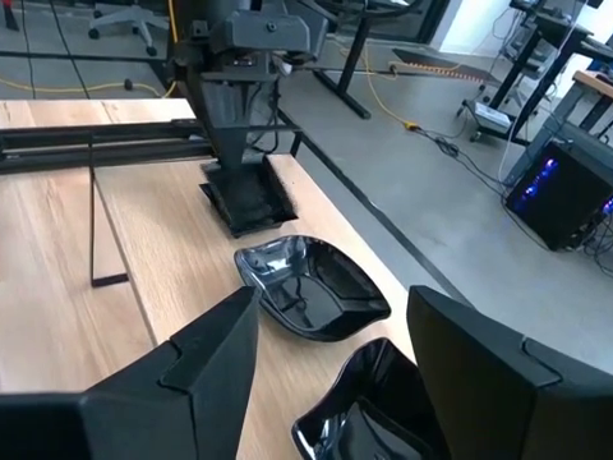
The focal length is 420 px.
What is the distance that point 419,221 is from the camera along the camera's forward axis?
2308mm

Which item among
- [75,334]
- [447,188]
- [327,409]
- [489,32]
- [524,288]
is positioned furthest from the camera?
[489,32]

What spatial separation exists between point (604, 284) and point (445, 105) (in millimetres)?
2088

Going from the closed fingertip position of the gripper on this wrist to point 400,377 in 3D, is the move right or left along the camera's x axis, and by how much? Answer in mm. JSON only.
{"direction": "right", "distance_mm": 45}

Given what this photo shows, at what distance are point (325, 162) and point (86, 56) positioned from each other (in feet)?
5.335

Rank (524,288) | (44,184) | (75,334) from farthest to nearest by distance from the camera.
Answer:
1. (524,288)
2. (44,184)
3. (75,334)

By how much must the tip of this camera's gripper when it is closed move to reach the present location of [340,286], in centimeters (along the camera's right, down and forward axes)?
(1.5, 2.2, 18.4)

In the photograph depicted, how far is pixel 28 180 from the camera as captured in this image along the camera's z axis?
0.506 meters

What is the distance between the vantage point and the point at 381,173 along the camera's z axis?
2.589 m

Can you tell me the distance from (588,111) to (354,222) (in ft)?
6.599

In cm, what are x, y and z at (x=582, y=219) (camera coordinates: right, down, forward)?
(156.6, -6.1, 234.9)

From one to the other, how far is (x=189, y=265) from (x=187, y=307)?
0.037 metres

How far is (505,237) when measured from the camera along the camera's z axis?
245.1 centimetres

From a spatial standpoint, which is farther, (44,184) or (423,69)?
(423,69)

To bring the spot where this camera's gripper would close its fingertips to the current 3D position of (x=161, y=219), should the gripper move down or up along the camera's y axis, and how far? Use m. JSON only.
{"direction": "up", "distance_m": 0.027}

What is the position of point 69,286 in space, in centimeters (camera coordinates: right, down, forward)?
(-24.3, 5.8, 41.8)

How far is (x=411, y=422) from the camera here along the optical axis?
23.2 cm

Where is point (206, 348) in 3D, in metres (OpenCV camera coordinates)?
(-0.017, 0.020, 0.070)

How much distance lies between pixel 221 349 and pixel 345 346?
216 millimetres

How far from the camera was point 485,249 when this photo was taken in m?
2.290

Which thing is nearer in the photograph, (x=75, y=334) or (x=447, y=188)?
(x=75, y=334)

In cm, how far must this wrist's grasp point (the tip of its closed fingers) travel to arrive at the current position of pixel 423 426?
16.2

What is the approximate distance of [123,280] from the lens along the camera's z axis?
1.452 feet

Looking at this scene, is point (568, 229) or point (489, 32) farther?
point (489, 32)

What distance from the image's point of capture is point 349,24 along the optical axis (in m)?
4.223

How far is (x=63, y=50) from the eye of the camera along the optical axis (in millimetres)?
2517

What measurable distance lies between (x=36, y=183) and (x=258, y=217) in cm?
34.8
